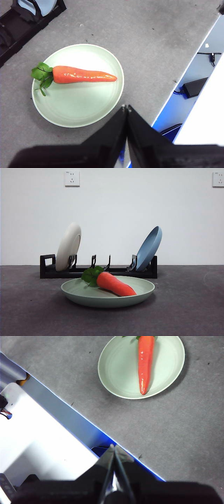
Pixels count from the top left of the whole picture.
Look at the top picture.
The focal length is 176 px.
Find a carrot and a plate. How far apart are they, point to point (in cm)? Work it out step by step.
Carrot: at (82, 75), depth ≈ 39.1 cm
Plate: at (77, 87), depth ≈ 40.3 cm
Gap across the image ≈ 3.1 cm
Depth gap = 40.3 - 39.1 = 1.2 cm
Distance = sqrt(gap across the image^2 + depth gap^2) = sqrt(3.1^2 + 1.2^2) = 3.3 cm
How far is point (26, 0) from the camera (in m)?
0.468
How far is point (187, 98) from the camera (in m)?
1.122
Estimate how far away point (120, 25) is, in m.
0.483
